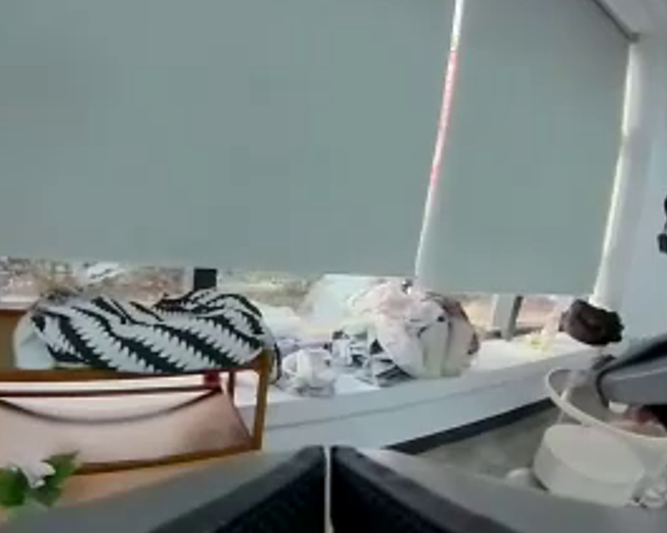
- Estimate depth: the point at <323, 8>. (in centimeters) Roughly is fine. Leave out the unit.
= 109
- I want to know how far the point at <149, 232> is from the camera. (in centimeters) Roughly is fine. Leave out the unit.
= 102
- Next, the distance between the point at <585, 277> and the point at <570, 441>. (in centimeters) Roughly is fine. Leave out the unit.
= 125
